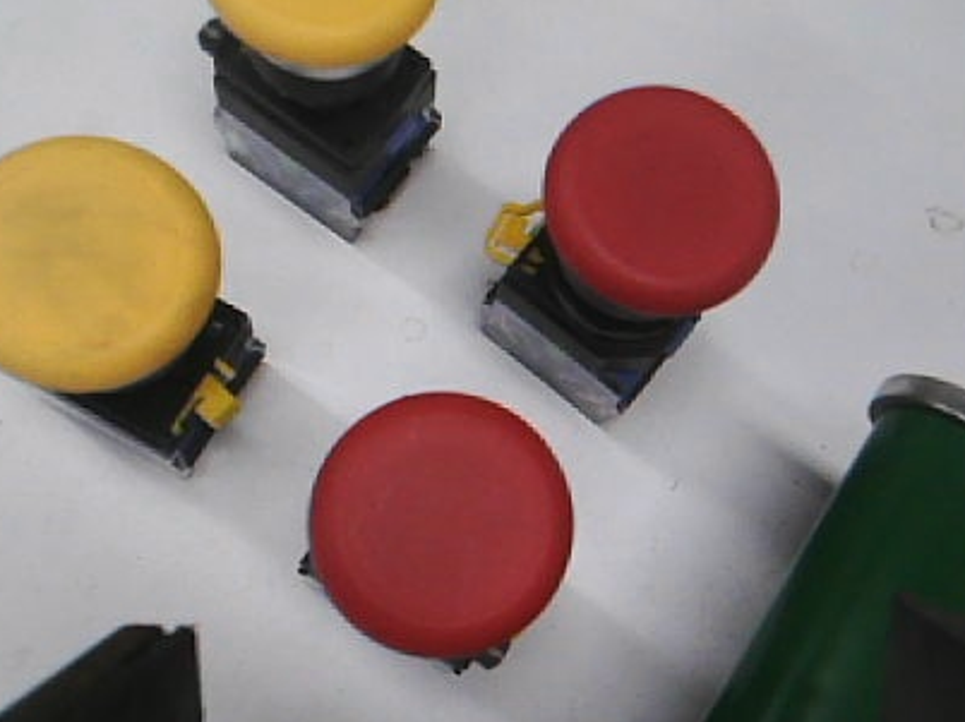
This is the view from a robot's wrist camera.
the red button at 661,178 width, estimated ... 3.8 centimetres.
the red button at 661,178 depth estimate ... 18.6 centimetres.
